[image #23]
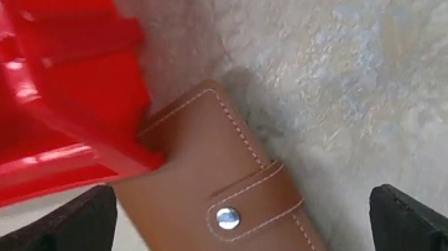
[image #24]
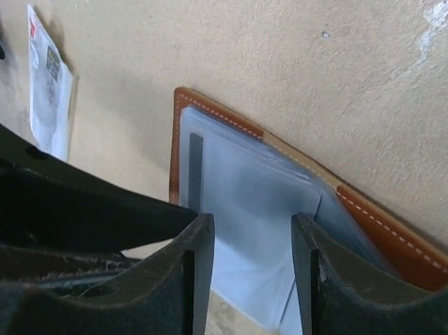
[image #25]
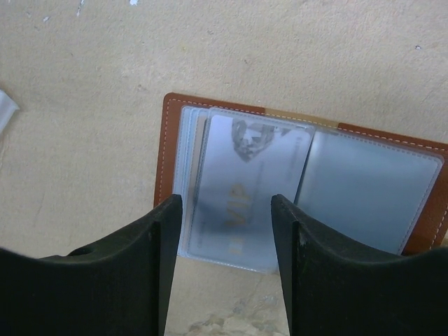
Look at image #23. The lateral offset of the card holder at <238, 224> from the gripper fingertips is 2 mm to the left.
